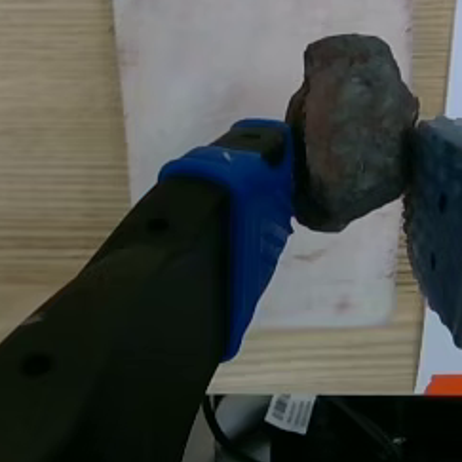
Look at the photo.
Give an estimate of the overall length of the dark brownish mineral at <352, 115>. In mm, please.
32 mm.
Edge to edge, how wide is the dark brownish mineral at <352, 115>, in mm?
21 mm.
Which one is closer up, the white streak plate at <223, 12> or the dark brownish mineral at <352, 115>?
The dark brownish mineral.
